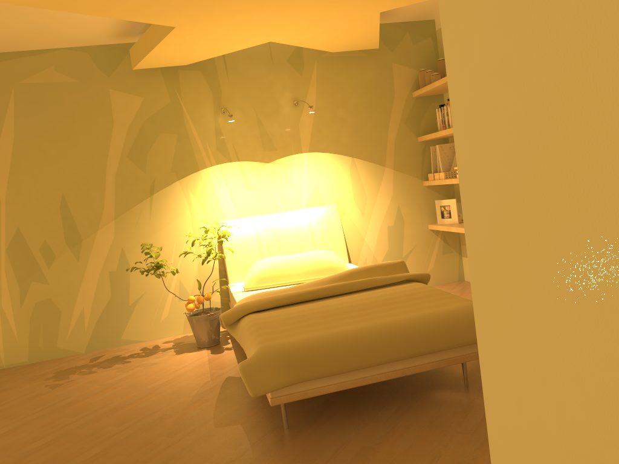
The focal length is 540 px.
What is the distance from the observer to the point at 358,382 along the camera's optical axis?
238cm

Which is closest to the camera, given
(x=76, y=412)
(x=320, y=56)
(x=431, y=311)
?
(x=431, y=311)

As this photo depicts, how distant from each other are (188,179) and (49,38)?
4.65 ft

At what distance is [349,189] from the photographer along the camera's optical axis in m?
4.73

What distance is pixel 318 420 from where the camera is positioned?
2498 millimetres

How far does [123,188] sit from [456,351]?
2.98 m

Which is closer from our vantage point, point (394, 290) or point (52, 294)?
point (394, 290)

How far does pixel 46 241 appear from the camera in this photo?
4.20 m

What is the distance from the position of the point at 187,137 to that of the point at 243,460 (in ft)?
9.41

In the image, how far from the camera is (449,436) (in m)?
2.18

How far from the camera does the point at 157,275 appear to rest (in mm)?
3983

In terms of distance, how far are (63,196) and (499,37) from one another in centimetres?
416

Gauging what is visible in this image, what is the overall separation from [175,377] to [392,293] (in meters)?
1.48

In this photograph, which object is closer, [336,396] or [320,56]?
[336,396]

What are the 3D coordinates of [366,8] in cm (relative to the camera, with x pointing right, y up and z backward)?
(37, 143, -343)

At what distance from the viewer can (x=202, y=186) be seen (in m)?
4.45

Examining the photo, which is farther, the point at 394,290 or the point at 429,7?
the point at 429,7

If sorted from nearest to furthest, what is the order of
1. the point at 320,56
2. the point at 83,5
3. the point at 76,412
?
1. the point at 83,5
2. the point at 76,412
3. the point at 320,56

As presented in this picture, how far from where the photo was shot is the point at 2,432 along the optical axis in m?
2.89

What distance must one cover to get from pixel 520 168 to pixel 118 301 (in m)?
4.16

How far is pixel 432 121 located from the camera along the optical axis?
4.87 metres

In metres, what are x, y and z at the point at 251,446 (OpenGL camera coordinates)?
(-0.25, -0.93, -2.33)

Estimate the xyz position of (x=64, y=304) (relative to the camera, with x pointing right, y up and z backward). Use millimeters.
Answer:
(-1942, -574, -4258)
